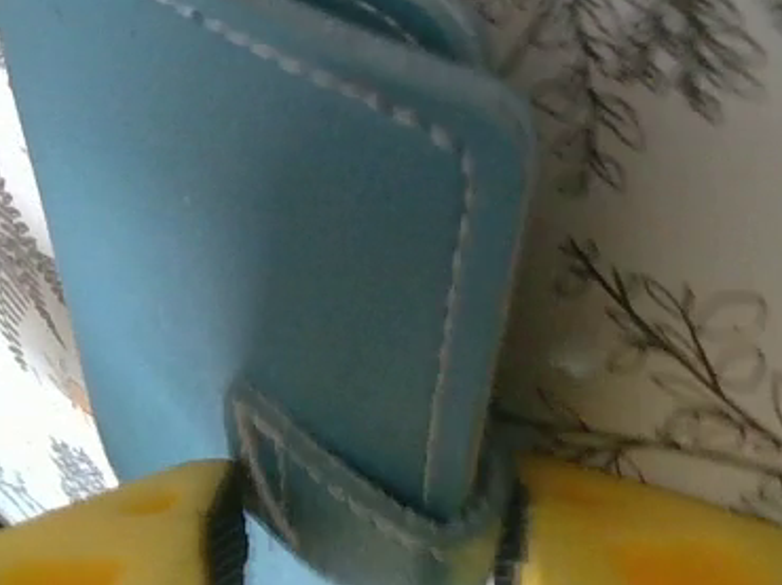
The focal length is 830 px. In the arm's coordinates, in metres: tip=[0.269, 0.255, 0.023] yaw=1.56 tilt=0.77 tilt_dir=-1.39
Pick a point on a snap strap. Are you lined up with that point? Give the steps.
Snap strap: at (415, 569)
Where the gripper would land, going straight down: (367, 493)
Gap right in the image ≈ 0.013 m
Gap up in the image ≈ 0.009 m (measured in the arm's xy plane; from this camera angle, the point appears below the landing spot)
Image right, in the arm's axes = (cos(yaw), sin(yaw)) = (cos(1.56), sin(1.56)) = (0.011, 1.000)
Image up, in the arm's axes = (-sin(yaw), cos(yaw)) = (-1.000, 0.011)
Move = gap right × image right + gap up × image up = 0.013 × (0.011, 1.000) + 0.009 × (-1.000, 0.011) = (-0.009, 0.013) m
New position = tip + move = (0.269, 0.255) + (-0.009, 0.013) = (0.260, 0.268) m
Distance to move = √((-0.009)² + 0.013²) = 0.016 m
Lined up (within 0.02 m)? 0.016 < 0.02, so yes
